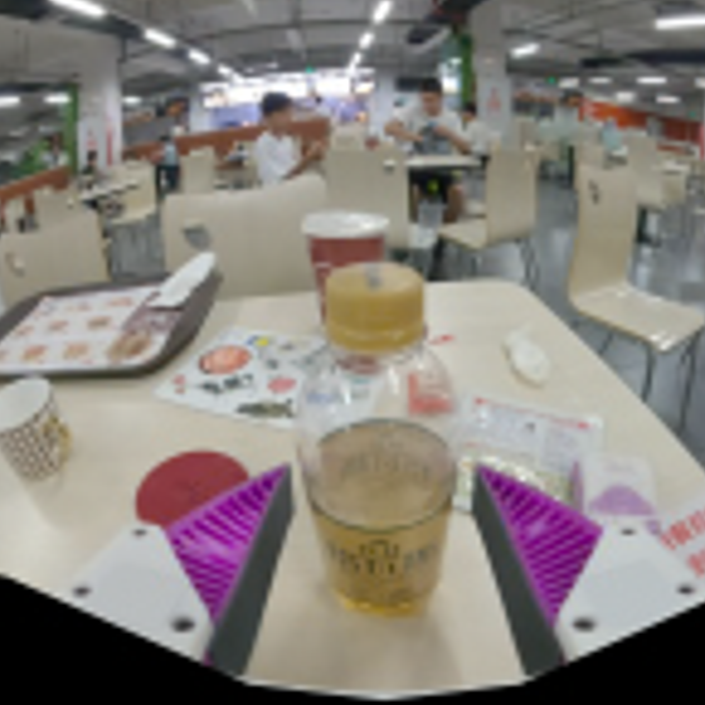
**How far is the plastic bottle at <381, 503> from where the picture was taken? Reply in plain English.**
That's 5.0 inches.

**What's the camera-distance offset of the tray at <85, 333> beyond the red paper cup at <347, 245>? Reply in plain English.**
by 4.0 inches

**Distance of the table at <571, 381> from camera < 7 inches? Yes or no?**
No.

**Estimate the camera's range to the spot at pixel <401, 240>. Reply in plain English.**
Maybe 67.2 inches.

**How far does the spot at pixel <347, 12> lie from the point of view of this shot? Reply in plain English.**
Looks like 206.0 inches.

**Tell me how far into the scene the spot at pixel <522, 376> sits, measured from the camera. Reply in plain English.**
The spot at pixel <522, 376> sits about 14.8 inches away.

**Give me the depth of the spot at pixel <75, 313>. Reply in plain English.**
I'd say 22.1 inches.

